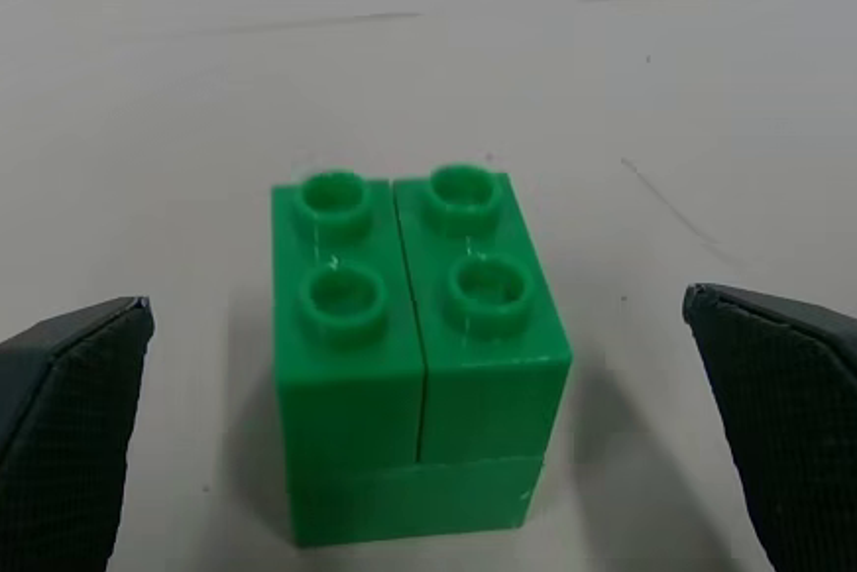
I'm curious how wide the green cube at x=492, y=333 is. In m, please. 0.016 meters.
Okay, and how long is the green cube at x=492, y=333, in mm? 37 millimeters.
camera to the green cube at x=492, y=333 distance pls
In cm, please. 8.6 centimeters.
